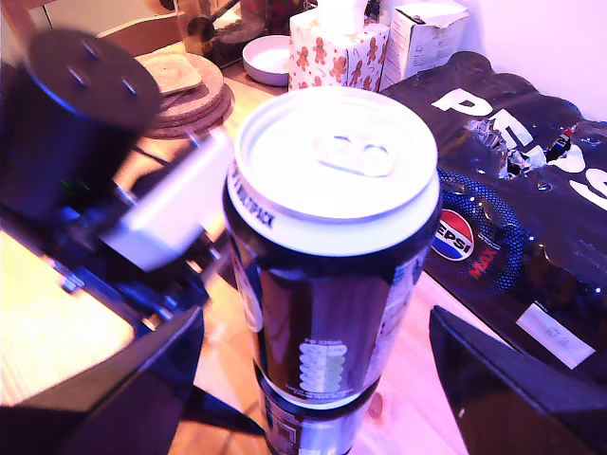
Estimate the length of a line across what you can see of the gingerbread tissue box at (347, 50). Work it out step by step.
Physical span ≈ 14.6 cm
Endpoints: (289, 49), (385, 51)
Apparent span = √((385 - 289)² + (51 - 49)²) = 96 px
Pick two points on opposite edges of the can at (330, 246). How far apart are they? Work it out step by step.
Physical span ≈ 5.8 cm
Endpoints: (226, 220), (420, 270)
Apparent span = √((420 - 226)² + (270 - 220)²) = 200 px
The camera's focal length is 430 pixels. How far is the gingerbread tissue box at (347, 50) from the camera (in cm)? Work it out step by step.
Distance from the camera = focal length × physical span / apparent span = 430 × 14.6 / 96 = 65.4 cm
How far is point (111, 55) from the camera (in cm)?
20.2
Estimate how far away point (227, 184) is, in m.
0.12
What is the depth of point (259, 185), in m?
0.11
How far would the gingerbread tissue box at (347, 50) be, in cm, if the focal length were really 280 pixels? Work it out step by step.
Distance from the camera = focal length × physical span / apparent span = 280 × 14.6 / 96 = 42.6 cm
